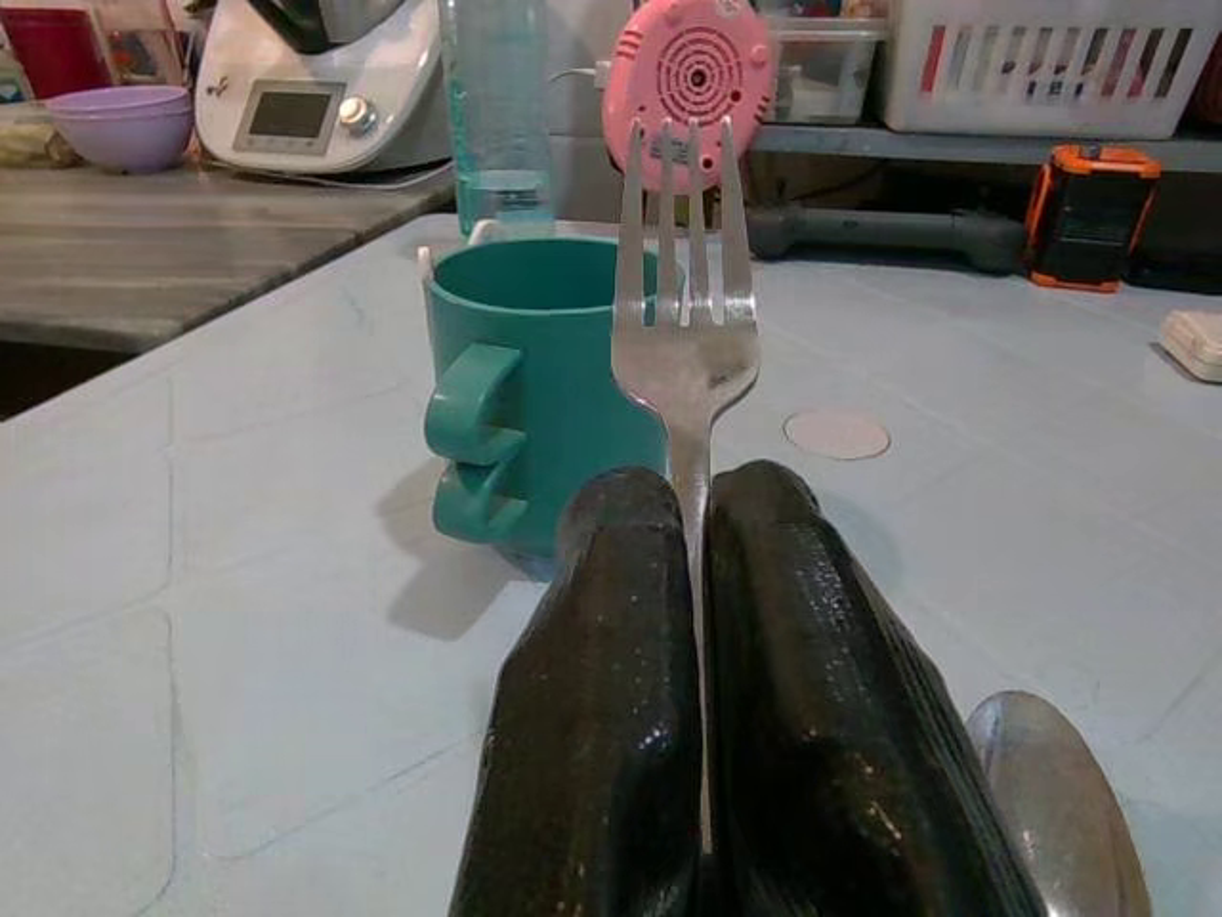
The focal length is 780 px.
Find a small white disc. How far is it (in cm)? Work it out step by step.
Pixel: (835, 432)
Edges: (783, 433), (888, 433)
Span in the image = 888 − 783 = 105 px
Actual span ≈ 4.6 cm
Depth = focal length × actual span ÷ span in the image = 780 × 4.6 ÷ 105 = 34.2 cm
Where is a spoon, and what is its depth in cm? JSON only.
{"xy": [1053, 803], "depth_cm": 15.4}
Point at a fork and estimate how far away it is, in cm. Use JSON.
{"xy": [684, 323], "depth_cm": 12.9}
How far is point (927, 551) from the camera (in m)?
0.265
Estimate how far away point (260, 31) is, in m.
0.826
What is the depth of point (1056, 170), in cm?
49.9
